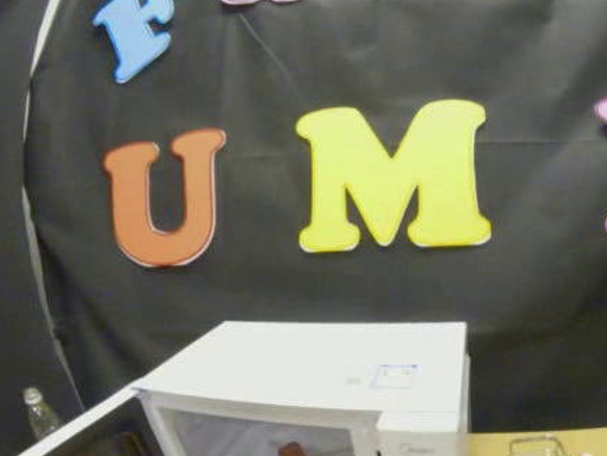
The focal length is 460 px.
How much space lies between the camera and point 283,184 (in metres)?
0.900

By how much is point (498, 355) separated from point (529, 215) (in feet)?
1.031

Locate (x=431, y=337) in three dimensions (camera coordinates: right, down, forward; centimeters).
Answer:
(17.7, 17.5, 59.8)

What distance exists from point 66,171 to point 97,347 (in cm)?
52.8

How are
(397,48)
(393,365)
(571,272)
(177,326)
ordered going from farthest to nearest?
(177,326) → (397,48) → (571,272) → (393,365)

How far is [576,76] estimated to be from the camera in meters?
0.708

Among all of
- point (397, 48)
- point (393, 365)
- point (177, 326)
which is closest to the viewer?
point (393, 365)

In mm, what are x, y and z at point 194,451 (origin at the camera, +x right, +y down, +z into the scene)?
(-179, 344, 563)

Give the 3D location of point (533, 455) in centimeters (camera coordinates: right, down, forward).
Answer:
(31.3, 36.8, 50.2)

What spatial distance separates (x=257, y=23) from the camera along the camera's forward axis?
915mm

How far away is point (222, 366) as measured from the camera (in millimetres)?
586

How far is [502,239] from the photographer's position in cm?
76.3

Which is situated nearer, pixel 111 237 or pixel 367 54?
pixel 367 54

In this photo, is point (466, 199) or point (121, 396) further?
point (466, 199)

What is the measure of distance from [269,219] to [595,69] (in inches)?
28.58

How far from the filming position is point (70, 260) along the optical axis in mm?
1114

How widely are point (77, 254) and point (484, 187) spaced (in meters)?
1.007

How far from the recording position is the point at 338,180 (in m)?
0.866

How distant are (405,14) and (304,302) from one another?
2.285ft

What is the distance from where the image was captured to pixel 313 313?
0.888m

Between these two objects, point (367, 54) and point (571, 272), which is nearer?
point (571, 272)

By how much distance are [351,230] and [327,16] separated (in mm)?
519

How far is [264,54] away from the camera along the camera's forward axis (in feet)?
3.001
